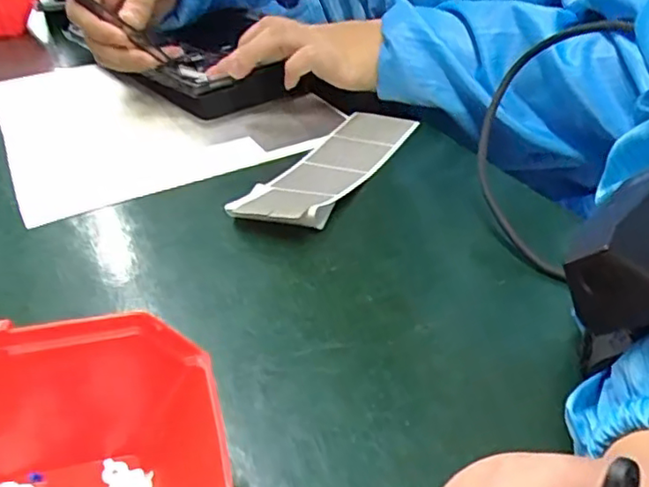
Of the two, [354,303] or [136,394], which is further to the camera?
[354,303]

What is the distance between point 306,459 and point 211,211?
197mm

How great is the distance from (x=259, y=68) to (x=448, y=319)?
0.919ft

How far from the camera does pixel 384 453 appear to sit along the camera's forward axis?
0.781ft

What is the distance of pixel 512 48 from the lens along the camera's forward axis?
0.45 metres

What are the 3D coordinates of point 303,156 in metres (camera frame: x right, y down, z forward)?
(-0.015, -0.063, 0.454)

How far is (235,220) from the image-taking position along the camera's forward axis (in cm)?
37.6

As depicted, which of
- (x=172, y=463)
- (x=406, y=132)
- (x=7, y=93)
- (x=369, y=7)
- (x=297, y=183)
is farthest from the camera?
(x=7, y=93)

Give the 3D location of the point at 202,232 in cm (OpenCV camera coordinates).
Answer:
(-7.1, -0.6, 37.1)

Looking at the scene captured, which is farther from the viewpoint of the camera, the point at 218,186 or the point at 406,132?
the point at 406,132

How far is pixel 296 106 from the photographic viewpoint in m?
0.53

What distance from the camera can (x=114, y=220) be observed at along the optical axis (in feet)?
1.27

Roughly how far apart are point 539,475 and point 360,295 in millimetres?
191

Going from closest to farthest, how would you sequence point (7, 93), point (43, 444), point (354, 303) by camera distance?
point (43, 444), point (354, 303), point (7, 93)

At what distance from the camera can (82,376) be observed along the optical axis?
25.0 cm

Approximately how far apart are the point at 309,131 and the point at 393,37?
9.4 cm

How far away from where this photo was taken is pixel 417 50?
0.46 meters

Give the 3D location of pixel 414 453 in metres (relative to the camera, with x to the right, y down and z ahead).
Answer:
(0.034, 0.081, 0.238)

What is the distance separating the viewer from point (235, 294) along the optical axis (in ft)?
1.06

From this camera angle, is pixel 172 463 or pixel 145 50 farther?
pixel 145 50

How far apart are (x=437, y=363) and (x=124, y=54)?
14.26 inches

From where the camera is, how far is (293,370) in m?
0.28

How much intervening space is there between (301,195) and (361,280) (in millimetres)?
82
